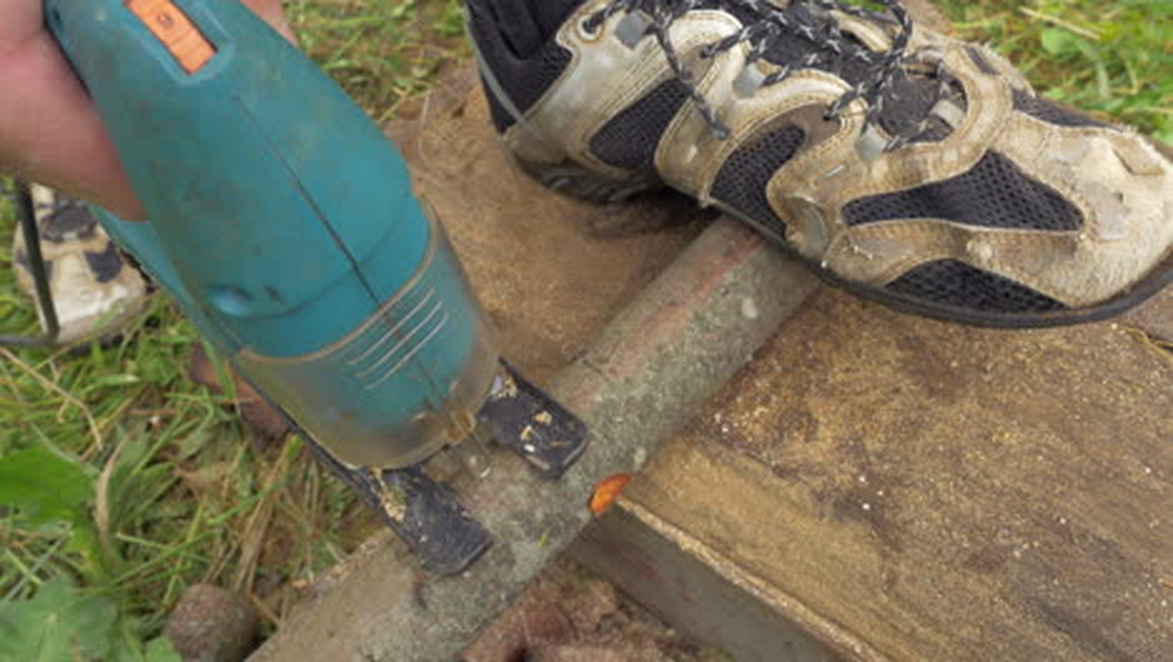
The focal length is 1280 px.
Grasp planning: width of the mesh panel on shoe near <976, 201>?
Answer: 1.0 in.
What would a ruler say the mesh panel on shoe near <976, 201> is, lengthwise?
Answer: 3.5 in.
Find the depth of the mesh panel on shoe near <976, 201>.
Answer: 19.5 in.
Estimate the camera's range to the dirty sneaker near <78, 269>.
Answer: 29.3 in.
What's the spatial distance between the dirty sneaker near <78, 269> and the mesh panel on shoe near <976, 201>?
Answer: 20.1 in.
